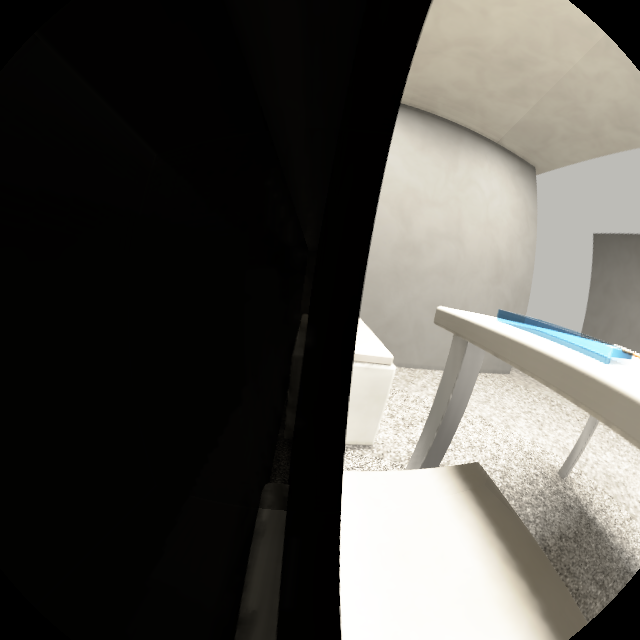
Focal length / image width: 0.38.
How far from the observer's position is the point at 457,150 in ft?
6.557

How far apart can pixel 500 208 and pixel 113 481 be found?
336.7 cm

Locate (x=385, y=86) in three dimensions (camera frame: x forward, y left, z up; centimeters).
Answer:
(1.6, -0.7, 2.3)

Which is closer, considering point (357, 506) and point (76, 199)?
point (76, 199)

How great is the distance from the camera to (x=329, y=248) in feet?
0.265

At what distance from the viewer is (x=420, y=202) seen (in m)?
2.145

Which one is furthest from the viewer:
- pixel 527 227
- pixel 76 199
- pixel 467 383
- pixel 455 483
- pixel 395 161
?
pixel 527 227

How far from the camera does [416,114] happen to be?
190.5cm

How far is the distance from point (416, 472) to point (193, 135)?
1.826ft

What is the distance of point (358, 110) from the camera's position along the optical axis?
3.8cm

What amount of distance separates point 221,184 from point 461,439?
1749 millimetres

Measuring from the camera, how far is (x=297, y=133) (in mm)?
224

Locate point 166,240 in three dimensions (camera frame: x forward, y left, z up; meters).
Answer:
(0.101, 0.077, 0.040)

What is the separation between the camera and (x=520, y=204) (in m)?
2.121

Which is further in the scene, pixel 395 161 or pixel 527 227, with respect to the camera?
pixel 527 227

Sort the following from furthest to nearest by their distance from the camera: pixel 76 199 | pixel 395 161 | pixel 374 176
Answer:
pixel 395 161 > pixel 76 199 > pixel 374 176

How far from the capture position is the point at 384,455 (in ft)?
3.747

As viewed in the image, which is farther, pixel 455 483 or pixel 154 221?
pixel 455 483

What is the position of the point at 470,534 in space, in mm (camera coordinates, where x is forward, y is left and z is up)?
(225, -238, -339)

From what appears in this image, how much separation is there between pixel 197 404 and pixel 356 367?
3.231ft

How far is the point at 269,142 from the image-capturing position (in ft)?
0.768

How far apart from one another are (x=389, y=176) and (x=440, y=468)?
246.8 centimetres

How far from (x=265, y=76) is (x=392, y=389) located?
2.109 meters
